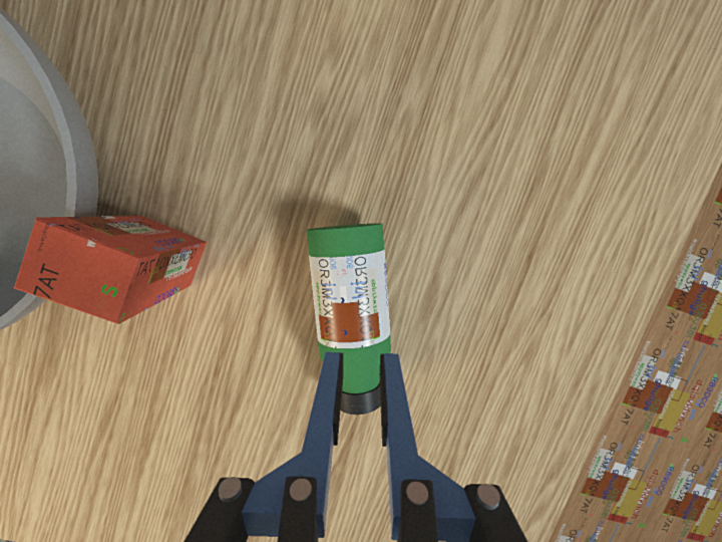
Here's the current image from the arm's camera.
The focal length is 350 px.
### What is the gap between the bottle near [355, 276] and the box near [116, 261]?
6.4 cm.

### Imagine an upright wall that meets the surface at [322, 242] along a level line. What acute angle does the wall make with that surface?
51 deg.

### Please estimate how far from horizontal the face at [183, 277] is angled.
90 deg.

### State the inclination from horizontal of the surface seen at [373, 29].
0 deg.

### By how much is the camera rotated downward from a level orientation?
79 deg.

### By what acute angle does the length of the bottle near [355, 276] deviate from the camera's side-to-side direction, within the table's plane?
85 deg.

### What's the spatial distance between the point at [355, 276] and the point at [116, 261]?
10.7 cm.

